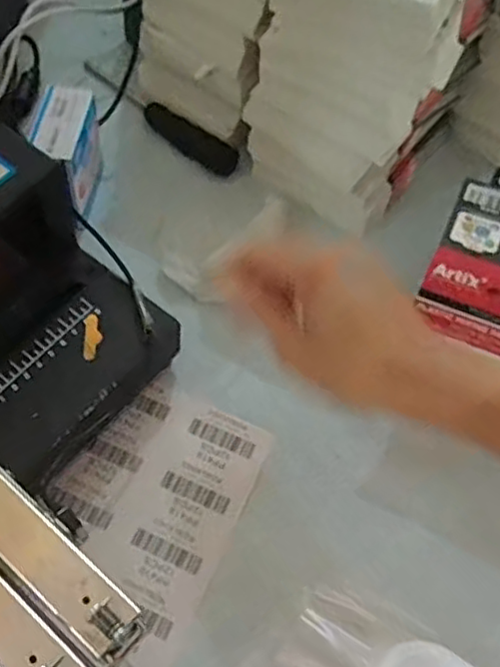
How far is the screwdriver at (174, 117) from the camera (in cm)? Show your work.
Edges: (84, 62), (239, 164)
True size across the view ≈ 15.1 cm
Size in the image = √((239 - 84)² + (164 - 62)²) = 186 px
Focal length ≈ 650 px
Depth = focal length × true size / size in the image = 650 × 15.1 / 186 = 52.8 cm
